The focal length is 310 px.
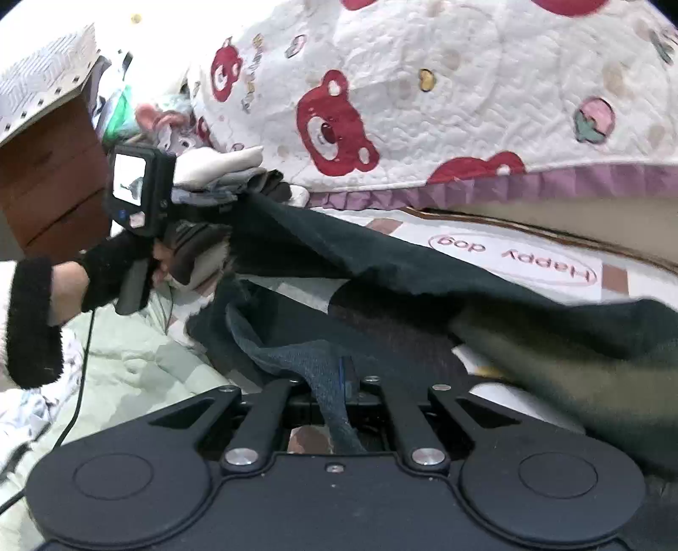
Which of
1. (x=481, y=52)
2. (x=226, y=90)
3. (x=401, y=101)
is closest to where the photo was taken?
(x=481, y=52)

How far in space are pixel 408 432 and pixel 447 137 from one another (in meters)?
0.530

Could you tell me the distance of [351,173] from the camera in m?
0.664

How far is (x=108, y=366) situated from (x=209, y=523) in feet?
1.802

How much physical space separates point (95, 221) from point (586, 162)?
1067 mm

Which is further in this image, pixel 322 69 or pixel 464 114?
pixel 322 69

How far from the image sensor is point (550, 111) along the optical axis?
32.1cm

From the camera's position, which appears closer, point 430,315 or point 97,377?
point 430,315

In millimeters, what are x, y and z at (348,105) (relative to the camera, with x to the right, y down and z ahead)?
(29, -379, 564)

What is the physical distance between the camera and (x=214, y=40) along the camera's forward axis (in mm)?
778

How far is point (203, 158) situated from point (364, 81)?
1.184 ft

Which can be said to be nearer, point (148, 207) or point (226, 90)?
point (148, 207)

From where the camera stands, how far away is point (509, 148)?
0.403 m

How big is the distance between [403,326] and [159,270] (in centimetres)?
27.6

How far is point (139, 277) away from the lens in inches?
10.94

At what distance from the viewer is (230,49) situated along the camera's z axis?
28.58 inches

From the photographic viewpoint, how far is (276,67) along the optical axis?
0.629 meters

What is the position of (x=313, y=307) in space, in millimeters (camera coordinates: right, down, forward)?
(-27, 20, 418)

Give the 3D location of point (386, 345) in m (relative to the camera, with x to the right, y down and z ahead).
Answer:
(0.057, 0.058, 0.343)

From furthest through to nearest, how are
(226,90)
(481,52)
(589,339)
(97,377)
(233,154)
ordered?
(226,90)
(233,154)
(97,377)
(481,52)
(589,339)

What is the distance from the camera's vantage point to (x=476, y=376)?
0.278 metres

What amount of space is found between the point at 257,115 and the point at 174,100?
45.6cm

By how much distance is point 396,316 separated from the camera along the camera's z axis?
14.38 inches
